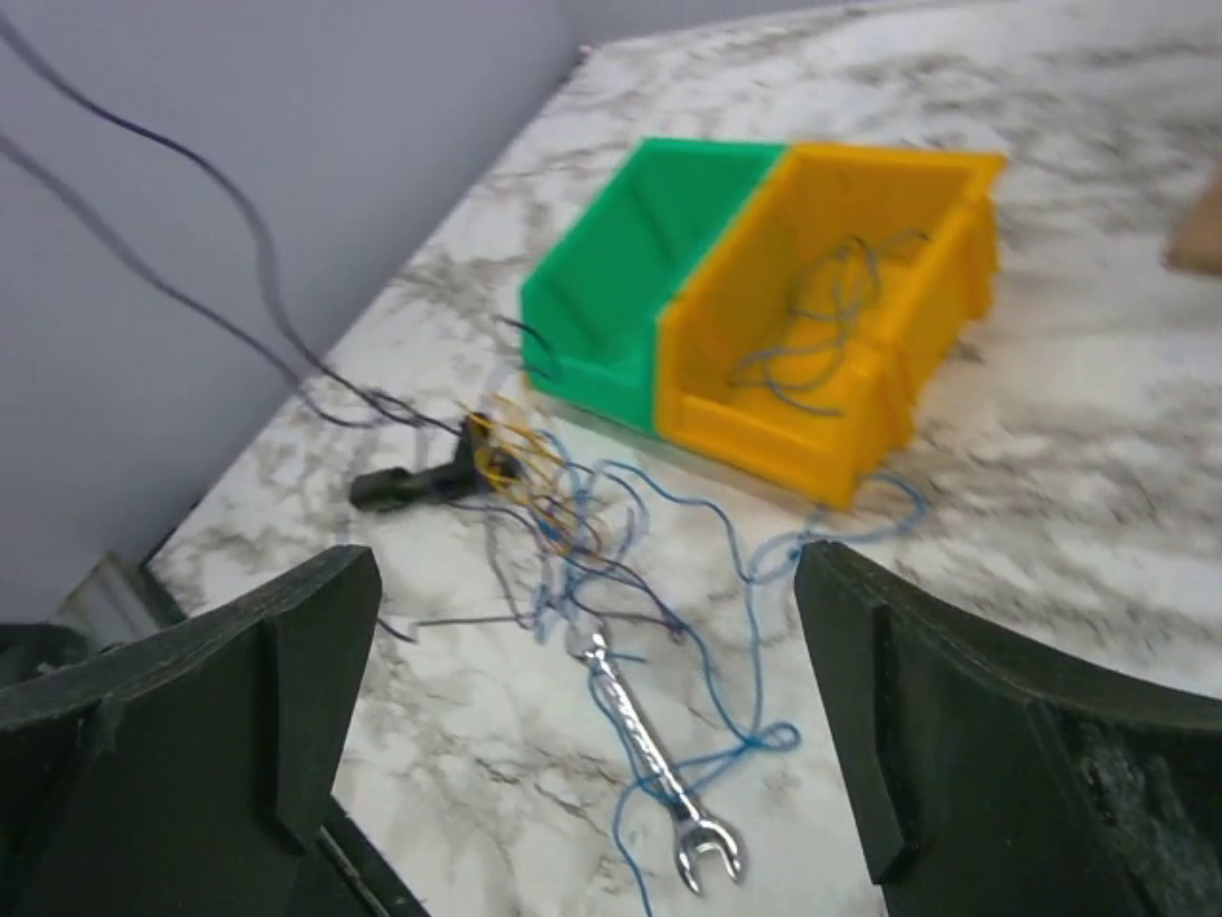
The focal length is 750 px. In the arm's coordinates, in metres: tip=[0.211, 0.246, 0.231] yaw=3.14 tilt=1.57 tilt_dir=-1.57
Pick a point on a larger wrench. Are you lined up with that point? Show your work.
Larger wrench: at (701, 831)
Going straight down, the gripper lands at: (832, 821)
Error right in the image: about -0.056 m
Error up in the image: about 0.003 m
Image right, in the arm's axes = (cos(yaw), sin(yaw)) = (cos(3.14), sin(3.14)) = (-1.000, 0.002)
Image up, in the arm's axes = (-sin(yaw), cos(yaw)) = (-0.002, -1.000)
Move = error right * image right + error up * image up = -0.056 * (-1.000, 0.002) + 0.003 * (-0.002, -1.000) = (0.056, -0.003) m
Goal = tip + move = (0.211, 0.246) + (0.056, -0.003) = (0.267, 0.243) m
Length of the move = sqrt(0.056^2 + (-0.003)^2) = 0.056 m
Lined up (within 0.02 m)? 0.056 >= 0.02, so no
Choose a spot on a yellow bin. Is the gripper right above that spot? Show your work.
Yellow bin: at (919, 205)
Going straight down, the gripper lands at: (832, 821)
Error right in the image: about 0.116 m
Error up in the image: about 0.274 m
Image right, in the arm's axes = (cos(yaw), sin(yaw)) = (cos(3.14), sin(3.14)) = (-1.000, 0.002)
Image up, in the arm's axes = (-sin(yaw), cos(yaw)) = (-0.002, -1.000)
Move = error right * image right + error up * image up = 0.116 * (-1.000, 0.002) + 0.274 * (-0.002, -1.000) = (-0.117, -0.274) m
Goal = tip + move = (0.211, 0.246) + (-0.117, -0.274) = (0.094, -0.028) m
Length of the move = sqrt((-0.117)^2 + (-0.274)^2) = 0.298 m
Lined up (within 0.02 m)? 0.298 >= 0.02, so no
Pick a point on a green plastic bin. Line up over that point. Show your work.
Green plastic bin: at (596, 297)
Going straight down, the gripper lands at: (832, 821)
Error right in the image: about -0.085 m
Error up in the image: about 0.331 m
Image right, in the arm's axes = (cos(yaw), sin(yaw)) = (cos(3.14), sin(3.14)) = (-1.000, 0.002)
Image up, in the arm's axes = (-sin(yaw), cos(yaw)) = (-0.002, -1.000)
Move = error right * image right + error up * image up = -0.085 * (-1.000, 0.002) + 0.331 * (-0.002, -1.000) = (0.084, -0.331) m
Goal = tip + move = (0.211, 0.246) + (0.084, -0.331) = (0.295, -0.085) m
Length of the move = sqrt(0.084^2 + (-0.331)^2) = 0.341 m
Lined up before the move (within 0.02 m)? 0.341 >= 0.02, so no
